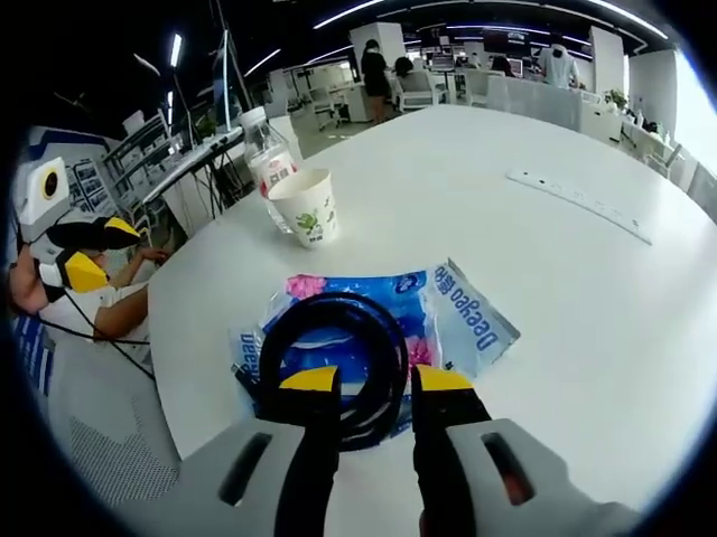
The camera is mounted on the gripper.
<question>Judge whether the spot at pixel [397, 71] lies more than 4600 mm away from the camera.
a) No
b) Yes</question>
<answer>a) No</answer>
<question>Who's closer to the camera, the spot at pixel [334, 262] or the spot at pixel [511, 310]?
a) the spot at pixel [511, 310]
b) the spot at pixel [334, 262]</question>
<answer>a) the spot at pixel [511, 310]</answer>
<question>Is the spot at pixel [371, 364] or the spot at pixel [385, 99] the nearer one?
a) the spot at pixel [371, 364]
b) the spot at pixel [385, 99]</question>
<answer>a) the spot at pixel [371, 364]</answer>
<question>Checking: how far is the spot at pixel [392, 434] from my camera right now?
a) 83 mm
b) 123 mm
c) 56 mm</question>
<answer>b) 123 mm</answer>
